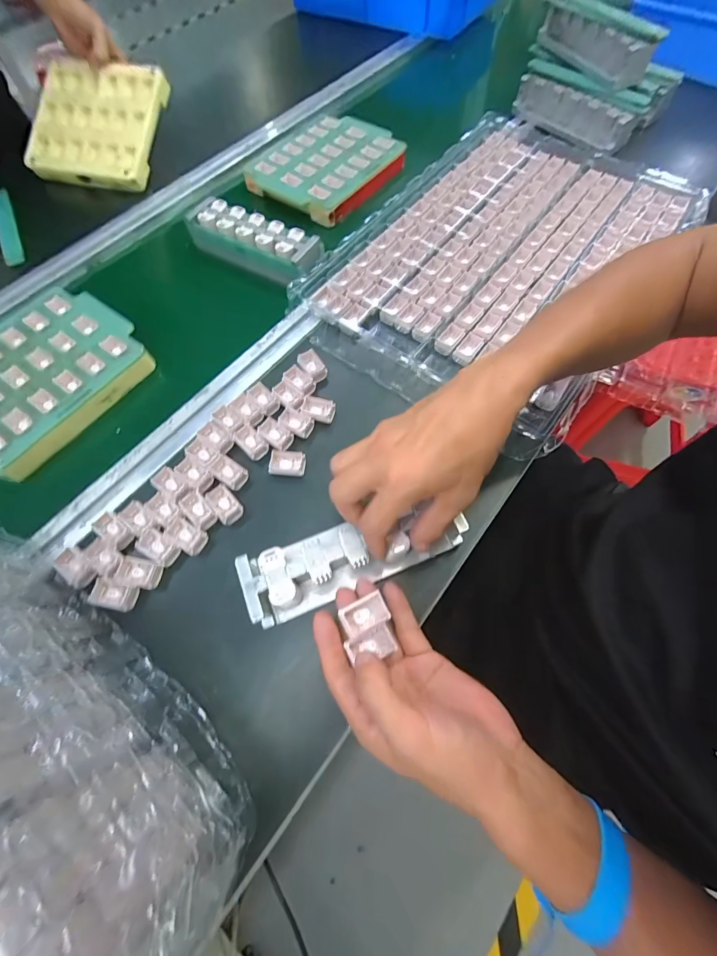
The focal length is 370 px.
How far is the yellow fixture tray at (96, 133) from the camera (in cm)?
58.7
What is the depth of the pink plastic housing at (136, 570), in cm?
33.4
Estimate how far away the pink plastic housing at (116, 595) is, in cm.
32.6
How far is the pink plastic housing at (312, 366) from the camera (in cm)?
41.9
